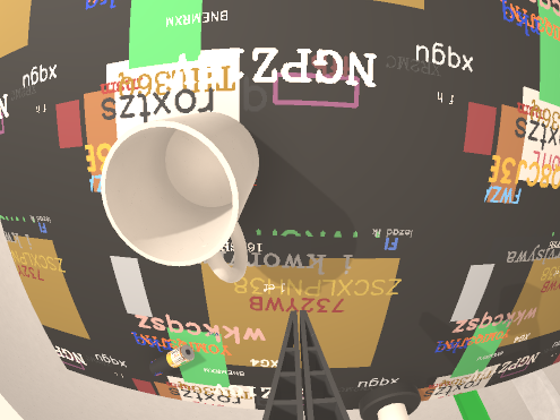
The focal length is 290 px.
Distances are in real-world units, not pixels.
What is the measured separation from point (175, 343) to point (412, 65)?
374mm

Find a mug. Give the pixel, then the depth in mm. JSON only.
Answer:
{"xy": [182, 189], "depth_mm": 236}

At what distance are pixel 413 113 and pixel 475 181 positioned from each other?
90mm

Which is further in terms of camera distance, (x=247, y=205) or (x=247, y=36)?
(x=247, y=205)

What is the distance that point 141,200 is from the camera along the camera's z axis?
185 millimetres

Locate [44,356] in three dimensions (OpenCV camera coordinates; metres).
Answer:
(-2.032, 1.252, 1.729)

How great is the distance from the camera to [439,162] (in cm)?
22.2

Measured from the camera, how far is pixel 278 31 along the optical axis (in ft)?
0.629

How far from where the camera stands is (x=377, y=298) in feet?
0.896

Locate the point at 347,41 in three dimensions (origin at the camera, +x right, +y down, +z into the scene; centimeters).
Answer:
(5.1, -12.7, 19.2)

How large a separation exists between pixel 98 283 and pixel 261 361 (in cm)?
21.0

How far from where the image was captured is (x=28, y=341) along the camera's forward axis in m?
1.685

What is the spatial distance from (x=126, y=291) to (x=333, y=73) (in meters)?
0.297

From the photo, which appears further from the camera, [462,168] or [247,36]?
[462,168]

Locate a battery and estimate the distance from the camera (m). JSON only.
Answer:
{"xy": [172, 360], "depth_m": 0.295}

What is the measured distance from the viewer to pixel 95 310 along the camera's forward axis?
30.2cm

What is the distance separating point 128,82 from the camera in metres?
0.208

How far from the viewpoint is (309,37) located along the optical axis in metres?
0.193
